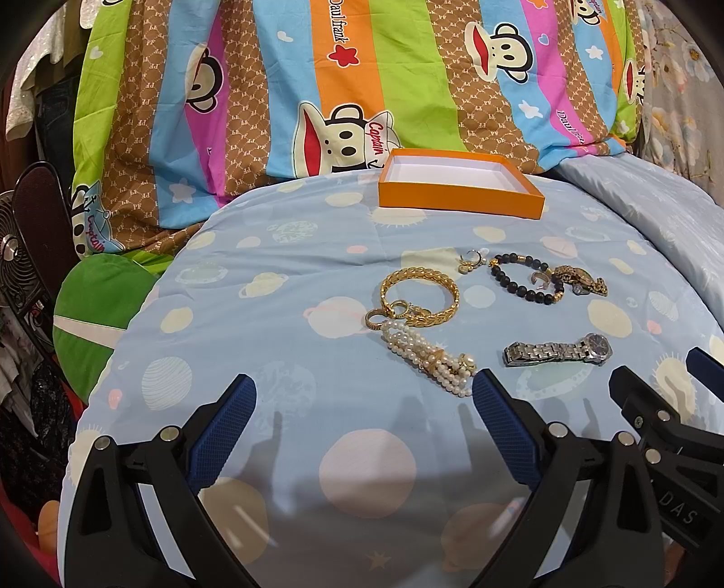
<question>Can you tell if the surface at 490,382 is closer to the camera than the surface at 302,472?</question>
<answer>yes</answer>
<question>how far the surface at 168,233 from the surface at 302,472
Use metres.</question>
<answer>0.557 m</answer>
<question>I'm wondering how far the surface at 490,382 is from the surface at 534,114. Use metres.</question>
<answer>0.676 m</answer>
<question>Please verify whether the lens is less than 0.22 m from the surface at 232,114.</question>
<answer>no</answer>
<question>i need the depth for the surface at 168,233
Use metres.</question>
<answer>0.469 m</answer>
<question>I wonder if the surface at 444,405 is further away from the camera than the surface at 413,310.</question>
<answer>no</answer>
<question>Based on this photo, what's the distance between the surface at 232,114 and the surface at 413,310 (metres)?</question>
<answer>0.611 m</answer>
